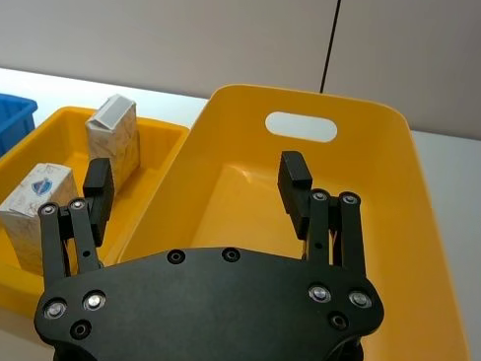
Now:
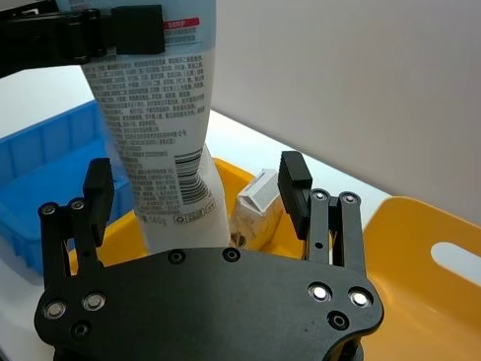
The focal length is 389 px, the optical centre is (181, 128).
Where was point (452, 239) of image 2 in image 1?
[274, 106]
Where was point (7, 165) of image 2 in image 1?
out of view
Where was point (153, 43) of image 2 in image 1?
moved
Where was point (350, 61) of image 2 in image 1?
out of view
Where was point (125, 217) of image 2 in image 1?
out of view
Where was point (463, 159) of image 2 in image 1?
[278, 52]
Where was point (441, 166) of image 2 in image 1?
[265, 64]
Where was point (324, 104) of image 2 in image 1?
[161, 39]
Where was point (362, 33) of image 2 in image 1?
out of view
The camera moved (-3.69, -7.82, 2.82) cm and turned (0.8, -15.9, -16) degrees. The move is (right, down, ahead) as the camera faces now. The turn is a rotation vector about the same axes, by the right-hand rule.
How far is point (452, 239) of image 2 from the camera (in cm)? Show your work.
Match in image 1: (274, 106)
Lens distortion: small
Without the rotation = (274, 106) rotated by (-0.8, 15.9, 16) degrees = (400, 155)
Disparity in y = 155 − 239 = -84 px
Pixels from centre = 155 − 128 = 27 px
Depth = (focal length × move down − pixels from centre × move ahead) / disparity = (389 × (-7.82) − 27 × 2.82) / (-84) = (-3041.98 − 76.14) / (-84) = -3118.12 / (-84) = 37.1 cm
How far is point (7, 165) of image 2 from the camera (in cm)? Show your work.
Match in image 1: out of view, so can't triangulate
Depth by eye ≈ 51.8 cm
